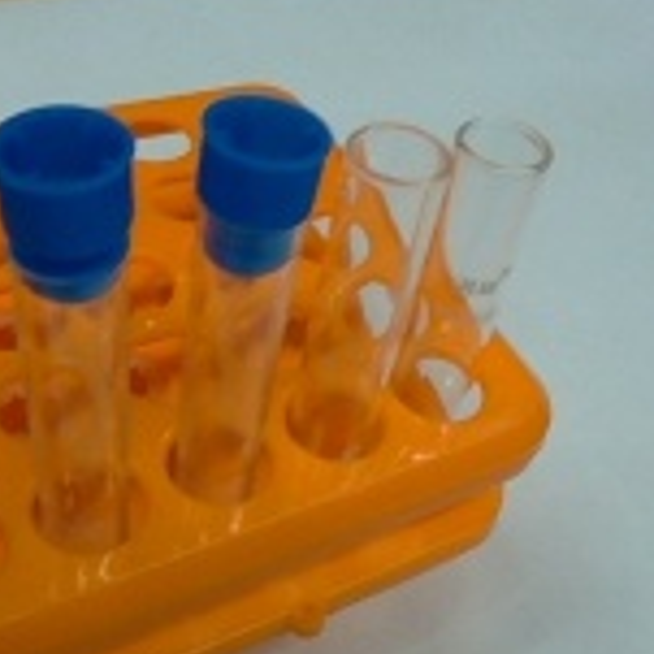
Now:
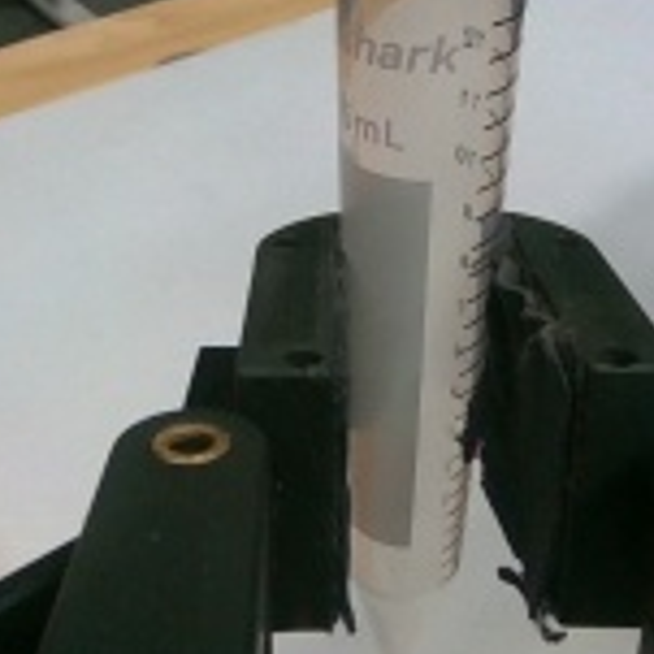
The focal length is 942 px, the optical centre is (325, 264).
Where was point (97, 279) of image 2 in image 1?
[485, 103]
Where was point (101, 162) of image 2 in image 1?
[478, 12]
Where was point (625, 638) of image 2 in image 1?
out of view
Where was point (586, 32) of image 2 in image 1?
out of view
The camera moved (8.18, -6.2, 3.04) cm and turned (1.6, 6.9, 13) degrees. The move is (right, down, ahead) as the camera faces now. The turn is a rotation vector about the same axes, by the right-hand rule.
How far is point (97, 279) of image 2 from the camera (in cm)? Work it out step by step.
Match in image 1: (485, 103)
Lens distortion: small
Without the rotation = (485, 103) rotated by (-1.6, -6.9, -13) degrees = (334, 113)
Parallax in x = 334 - 97 = 237 px
Pixels from centre = 334 - 325 = 9 px
Depth = (focal length · move right - pixels from centre · move ahead) / parallax = (942 · 8.18 - 9 · 3.04) / 237 = (7705.56 - 27.36) / 237 = 7678.2 / 237 = 32.4 cm
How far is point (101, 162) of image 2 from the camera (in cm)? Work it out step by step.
Match in image 1: (478, 12)
Lens distortion: small
Without the rotation = (478, 12) rotated by (-1.6, -6.9, -13) degrees = (307, 27)
Parallax in x = 307 - 101 = 206 px
Pixels from centre = 307 - 325 = -18 px
Depth = (focal length · move right - pixels from centre · move ahead) / parallax = (942 · 8.18 - (-18) · 3.04) / 206 = (7705.56 - (-54.72)) / 206 = 7760.28 / 206 = 37.7 cm
